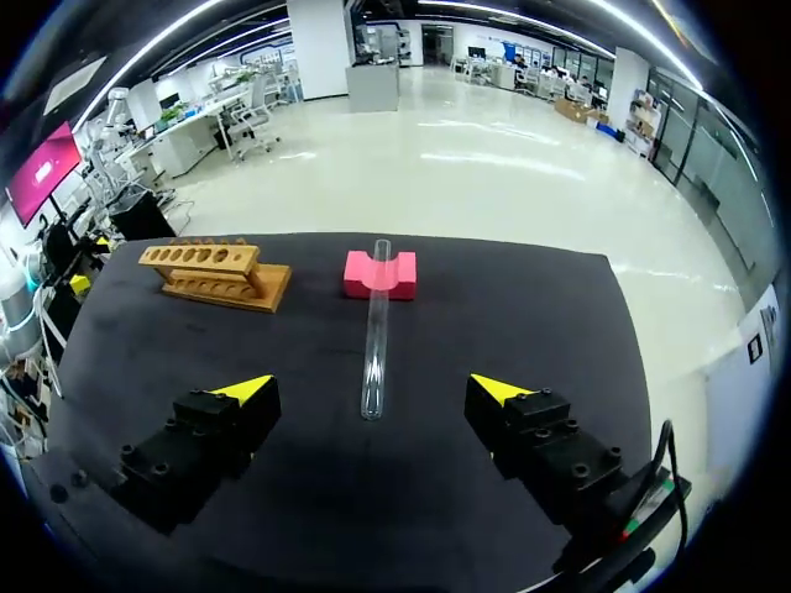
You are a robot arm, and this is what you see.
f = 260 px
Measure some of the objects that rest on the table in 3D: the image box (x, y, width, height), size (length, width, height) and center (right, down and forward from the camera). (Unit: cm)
1. pink block: [344, 251, 73, 49], [8.0, 4.3, 3.9], [-1.6, -2.1, 30.2] cm

